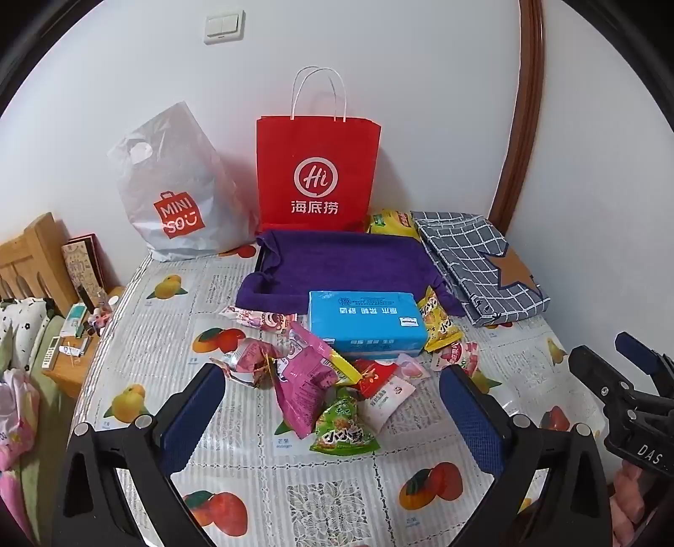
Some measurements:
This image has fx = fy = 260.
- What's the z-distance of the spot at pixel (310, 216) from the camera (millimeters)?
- The camera is separated from the spot at pixel (310, 216) by 519 mm.
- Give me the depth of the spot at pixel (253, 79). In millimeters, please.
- The spot at pixel (253, 79) is at a depth of 396 mm.
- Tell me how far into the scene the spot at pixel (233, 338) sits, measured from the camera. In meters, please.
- The z-distance from the camera to the spot at pixel (233, 338) is 0.354 m.
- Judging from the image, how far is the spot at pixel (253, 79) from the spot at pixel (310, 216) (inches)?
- distance from the spot at pixel (253, 79) to the spot at pixel (310, 216) is roughly 13.7 in
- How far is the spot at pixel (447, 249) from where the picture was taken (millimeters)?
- The spot at pixel (447, 249) appears at a camera distance of 493 mm.
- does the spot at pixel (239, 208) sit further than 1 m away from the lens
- No.
